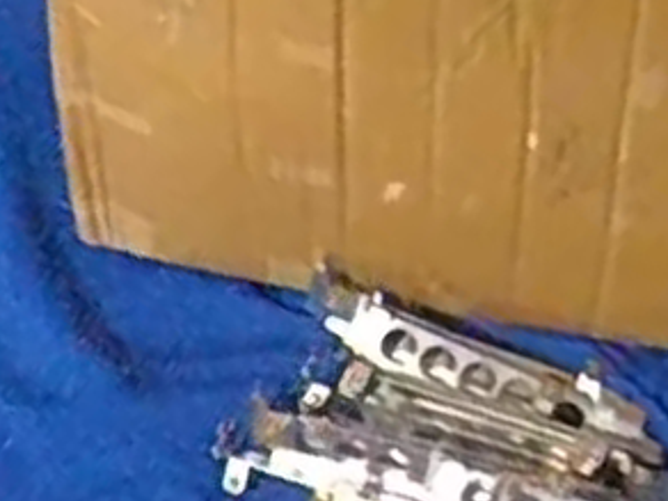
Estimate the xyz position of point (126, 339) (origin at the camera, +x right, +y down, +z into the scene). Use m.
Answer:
(-0.081, 0.034, 0.592)

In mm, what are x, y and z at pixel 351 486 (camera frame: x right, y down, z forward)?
(6, 83, 539)

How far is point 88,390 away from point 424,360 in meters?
0.127

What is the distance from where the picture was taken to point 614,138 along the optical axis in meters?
0.508

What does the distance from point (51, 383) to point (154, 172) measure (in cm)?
8.8

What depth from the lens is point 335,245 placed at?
0.565 metres

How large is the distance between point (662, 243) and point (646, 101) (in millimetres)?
65

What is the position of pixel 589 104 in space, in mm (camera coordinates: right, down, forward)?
(86, -49, 498)

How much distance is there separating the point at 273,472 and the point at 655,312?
153 millimetres

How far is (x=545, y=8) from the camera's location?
470mm

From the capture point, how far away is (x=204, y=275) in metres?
0.608

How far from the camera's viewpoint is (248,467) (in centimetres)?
53.1

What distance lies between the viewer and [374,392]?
0.550m

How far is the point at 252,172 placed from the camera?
54.8cm

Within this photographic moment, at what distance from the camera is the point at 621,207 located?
529mm

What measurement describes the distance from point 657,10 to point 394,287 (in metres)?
0.162

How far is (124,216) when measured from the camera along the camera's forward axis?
0.593 metres

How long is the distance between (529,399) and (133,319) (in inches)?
6.34
